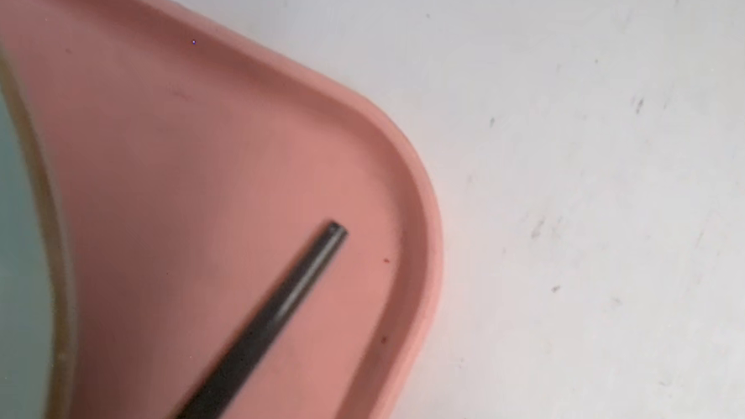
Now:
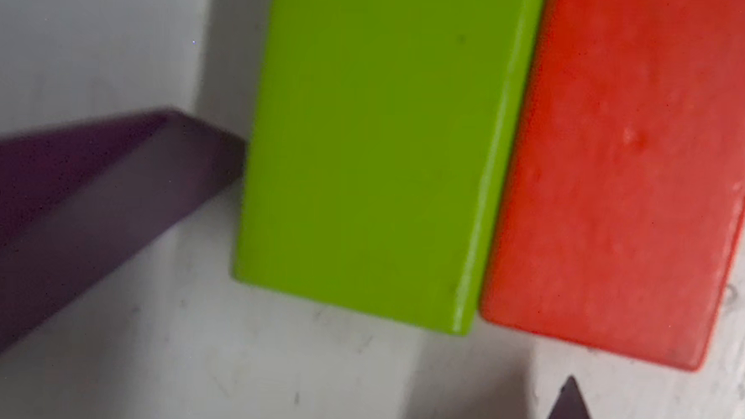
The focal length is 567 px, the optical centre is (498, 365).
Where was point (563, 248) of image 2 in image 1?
out of view
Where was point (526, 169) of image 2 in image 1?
out of view
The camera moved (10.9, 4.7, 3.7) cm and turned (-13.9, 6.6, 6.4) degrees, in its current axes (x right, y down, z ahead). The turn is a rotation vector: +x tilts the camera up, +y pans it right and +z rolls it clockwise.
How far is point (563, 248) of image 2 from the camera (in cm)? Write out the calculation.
In image 1: out of view, so can't triangulate
Depth ≈ 6.8 cm
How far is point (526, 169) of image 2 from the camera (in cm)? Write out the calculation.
In image 1: out of view, so can't triangulate
Depth ≈ 6.6 cm
